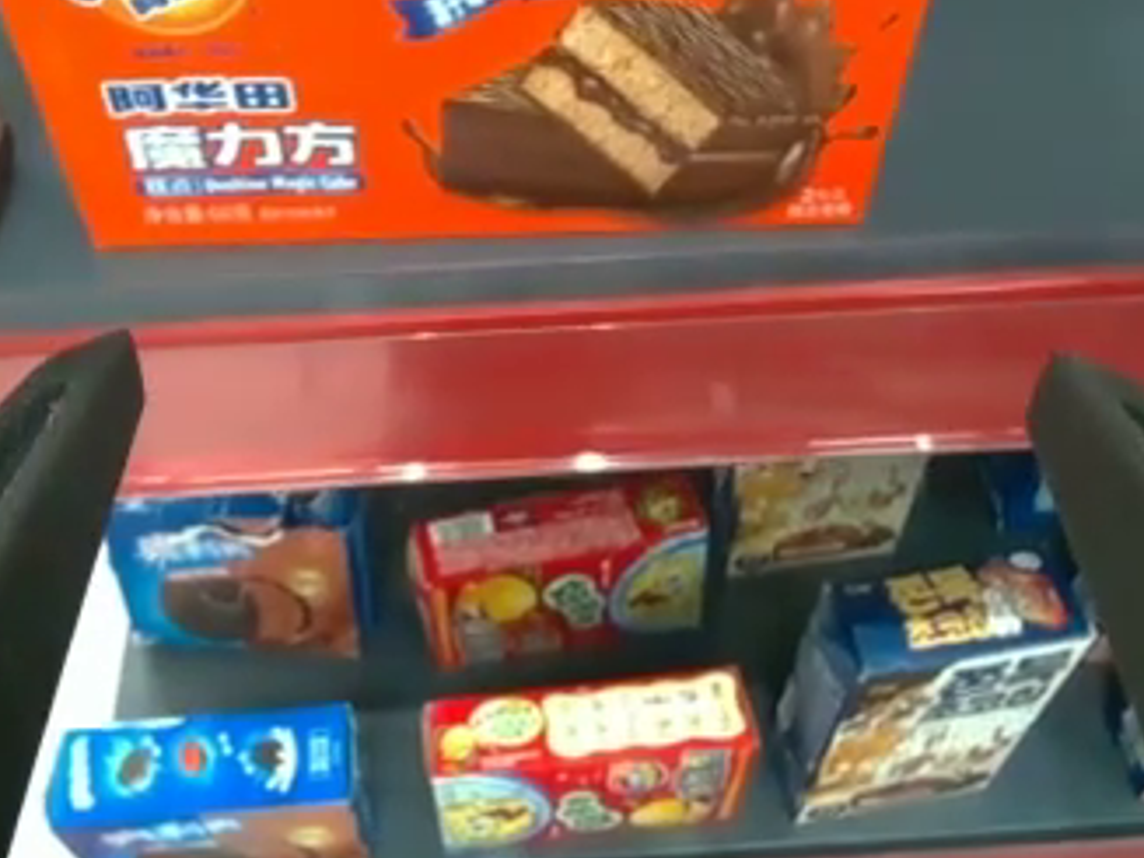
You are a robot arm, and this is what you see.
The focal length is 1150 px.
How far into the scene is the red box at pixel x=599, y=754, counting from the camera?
52.5 cm, roughly.
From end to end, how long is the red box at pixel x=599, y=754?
close to 15.2 cm
